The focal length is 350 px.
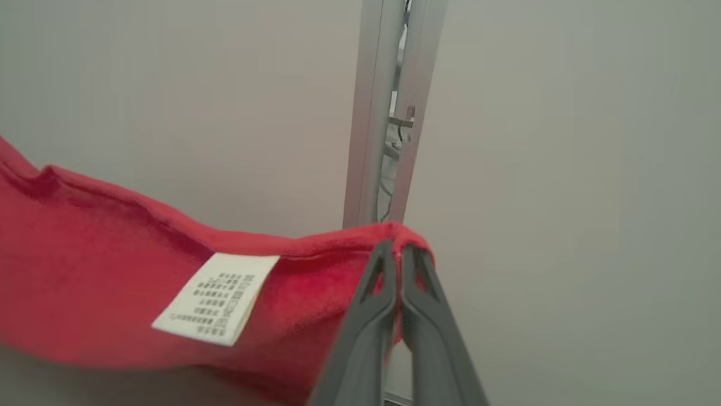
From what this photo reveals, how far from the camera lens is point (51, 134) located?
0.496 metres

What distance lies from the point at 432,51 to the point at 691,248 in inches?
12.17

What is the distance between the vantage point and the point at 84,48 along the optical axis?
42.2cm

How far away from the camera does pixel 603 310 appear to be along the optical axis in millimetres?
348

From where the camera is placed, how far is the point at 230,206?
44.8 cm

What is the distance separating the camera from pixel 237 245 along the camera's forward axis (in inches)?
4.82

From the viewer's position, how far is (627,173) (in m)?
0.293

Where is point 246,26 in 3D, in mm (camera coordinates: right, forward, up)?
(-116, 351, 178)

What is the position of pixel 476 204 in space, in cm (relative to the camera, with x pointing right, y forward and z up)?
(12.0, 35.5, -0.2)

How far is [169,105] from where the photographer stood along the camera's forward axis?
1.366ft

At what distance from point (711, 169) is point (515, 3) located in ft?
0.736

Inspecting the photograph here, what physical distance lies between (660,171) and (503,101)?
15.4cm

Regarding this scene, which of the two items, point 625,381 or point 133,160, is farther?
point 133,160

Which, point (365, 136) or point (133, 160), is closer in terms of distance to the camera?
point (365, 136)

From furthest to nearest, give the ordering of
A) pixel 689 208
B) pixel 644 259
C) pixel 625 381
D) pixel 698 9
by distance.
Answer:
pixel 625 381 → pixel 644 259 → pixel 689 208 → pixel 698 9

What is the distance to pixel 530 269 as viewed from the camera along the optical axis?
360mm

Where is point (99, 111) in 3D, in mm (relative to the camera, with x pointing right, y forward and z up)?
(-328, 452, 115)

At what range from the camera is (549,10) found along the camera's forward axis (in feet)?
0.881

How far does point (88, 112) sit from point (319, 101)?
319mm

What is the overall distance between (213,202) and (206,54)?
176 millimetres

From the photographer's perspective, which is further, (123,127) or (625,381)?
(123,127)

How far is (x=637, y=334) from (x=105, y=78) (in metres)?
0.675

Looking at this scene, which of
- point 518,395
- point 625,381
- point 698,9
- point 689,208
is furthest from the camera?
point 518,395
